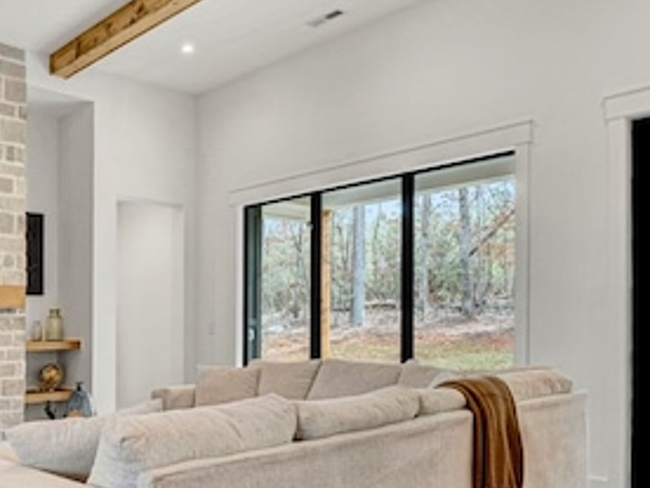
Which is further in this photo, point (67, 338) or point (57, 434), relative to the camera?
point (67, 338)

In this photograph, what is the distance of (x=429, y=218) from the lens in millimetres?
5640

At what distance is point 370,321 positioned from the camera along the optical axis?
593 cm

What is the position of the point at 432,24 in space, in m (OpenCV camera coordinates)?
(0.72, -1.60, 5.61)

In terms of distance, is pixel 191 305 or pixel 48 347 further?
pixel 191 305

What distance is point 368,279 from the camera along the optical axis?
19.7ft

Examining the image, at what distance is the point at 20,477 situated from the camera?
1642 millimetres

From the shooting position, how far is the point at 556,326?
4839 mm

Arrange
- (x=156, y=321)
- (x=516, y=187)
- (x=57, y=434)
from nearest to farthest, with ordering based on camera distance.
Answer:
(x=57, y=434), (x=516, y=187), (x=156, y=321)

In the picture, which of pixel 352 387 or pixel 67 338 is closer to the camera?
pixel 352 387

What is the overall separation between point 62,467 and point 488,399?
5.94 ft

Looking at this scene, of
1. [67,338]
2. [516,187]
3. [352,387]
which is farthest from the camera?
[67,338]

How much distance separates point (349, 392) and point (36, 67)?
158 inches

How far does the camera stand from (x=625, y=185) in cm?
471

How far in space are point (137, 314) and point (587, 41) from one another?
4.87 meters

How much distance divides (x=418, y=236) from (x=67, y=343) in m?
3.19

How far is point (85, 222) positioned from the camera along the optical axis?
6081 millimetres

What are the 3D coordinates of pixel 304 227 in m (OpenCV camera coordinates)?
(-0.23, -0.13, 6.48)

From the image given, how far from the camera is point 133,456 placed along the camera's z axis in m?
1.54

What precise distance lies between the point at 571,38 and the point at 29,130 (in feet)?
15.0

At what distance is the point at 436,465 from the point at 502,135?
3.18 m

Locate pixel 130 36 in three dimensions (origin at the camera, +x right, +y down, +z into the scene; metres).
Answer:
(-1.50, -1.57, 5.16)

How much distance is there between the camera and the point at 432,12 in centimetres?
563
